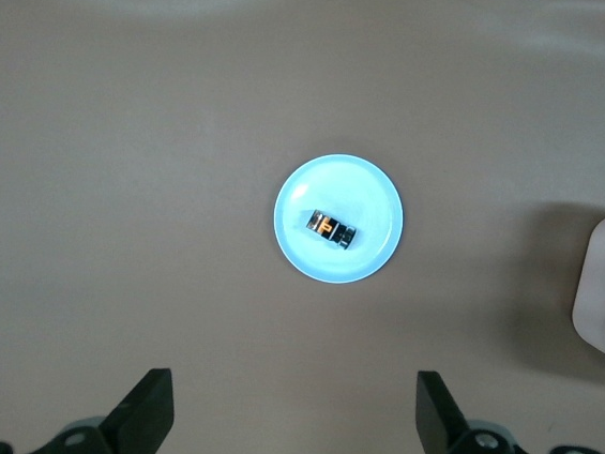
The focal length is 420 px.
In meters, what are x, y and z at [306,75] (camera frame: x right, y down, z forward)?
(0.007, -0.222, 0.613)

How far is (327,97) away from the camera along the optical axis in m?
0.612

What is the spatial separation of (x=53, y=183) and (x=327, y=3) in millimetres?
493

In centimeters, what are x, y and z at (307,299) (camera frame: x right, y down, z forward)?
(0.9, 10.9, 62.5)

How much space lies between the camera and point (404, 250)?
0.611m

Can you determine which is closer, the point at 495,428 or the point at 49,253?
the point at 495,428

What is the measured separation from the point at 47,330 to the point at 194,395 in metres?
0.252

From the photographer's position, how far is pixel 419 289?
0.611 metres

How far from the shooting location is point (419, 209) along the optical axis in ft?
1.992

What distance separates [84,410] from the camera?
66.0 centimetres

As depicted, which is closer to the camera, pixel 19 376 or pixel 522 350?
pixel 522 350

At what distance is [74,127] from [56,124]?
0.029m

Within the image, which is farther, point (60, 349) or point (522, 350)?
point (60, 349)

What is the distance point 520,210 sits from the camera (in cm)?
59.5

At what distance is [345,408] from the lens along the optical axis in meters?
0.626

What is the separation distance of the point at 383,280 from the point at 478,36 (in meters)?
0.378

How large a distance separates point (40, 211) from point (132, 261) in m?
0.163

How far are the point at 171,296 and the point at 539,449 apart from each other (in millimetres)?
608

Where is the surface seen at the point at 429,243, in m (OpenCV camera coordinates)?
(0.189, 0.025, 0.608)

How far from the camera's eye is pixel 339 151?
0.614 meters

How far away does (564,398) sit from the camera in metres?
0.599
